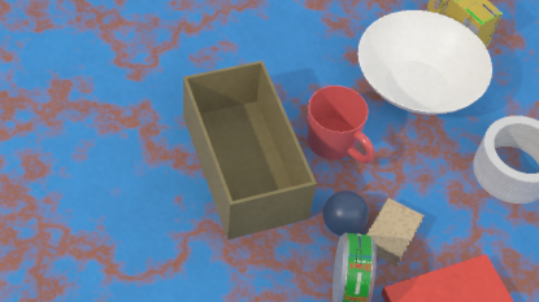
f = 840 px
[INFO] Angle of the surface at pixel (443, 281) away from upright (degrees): 90 degrees
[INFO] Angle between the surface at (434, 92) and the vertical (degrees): 90 degrees
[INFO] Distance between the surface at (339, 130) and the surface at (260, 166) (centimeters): 11.7 cm
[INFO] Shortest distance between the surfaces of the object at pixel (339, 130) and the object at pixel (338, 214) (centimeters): 5.3 cm
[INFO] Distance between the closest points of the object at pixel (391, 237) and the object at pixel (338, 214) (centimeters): 0.6 cm
